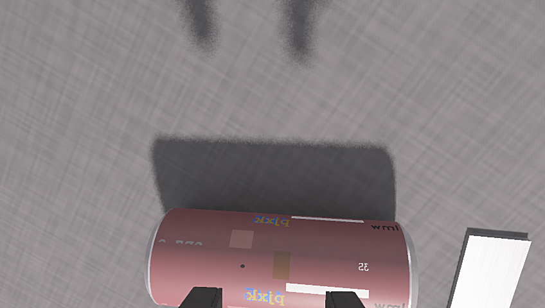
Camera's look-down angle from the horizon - 70°
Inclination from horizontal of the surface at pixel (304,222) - 90°
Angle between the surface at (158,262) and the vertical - 64°
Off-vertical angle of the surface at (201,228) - 22°
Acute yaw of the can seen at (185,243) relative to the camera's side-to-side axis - 0°
